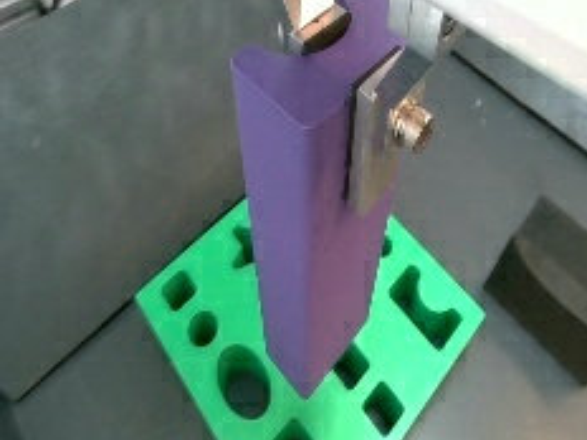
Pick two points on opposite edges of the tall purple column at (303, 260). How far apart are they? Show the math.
True size: about 14.8 cm
Opposite edges: (296, 387), (317, 54)
Apparent size = sqrt((317 - 296)^2 + (387 - 54)^2) = 334 px
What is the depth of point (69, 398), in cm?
36.8
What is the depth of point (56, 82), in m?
0.37
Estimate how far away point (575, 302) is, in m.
0.43
